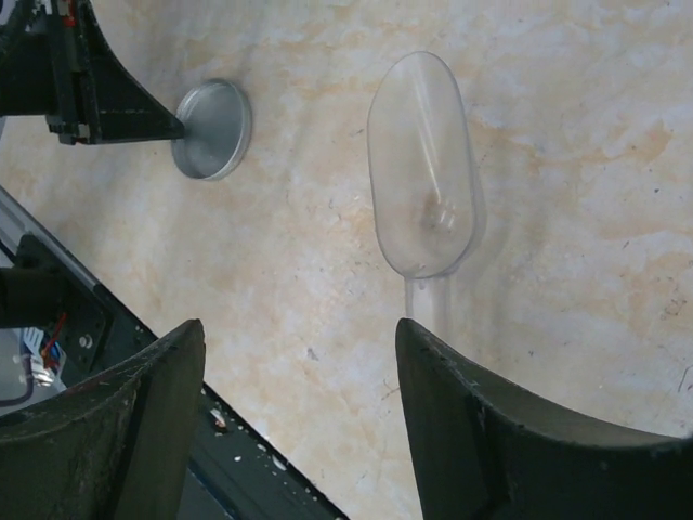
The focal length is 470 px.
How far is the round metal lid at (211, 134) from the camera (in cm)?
39.6
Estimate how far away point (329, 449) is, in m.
0.319
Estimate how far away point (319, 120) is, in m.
0.339
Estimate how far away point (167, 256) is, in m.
0.423
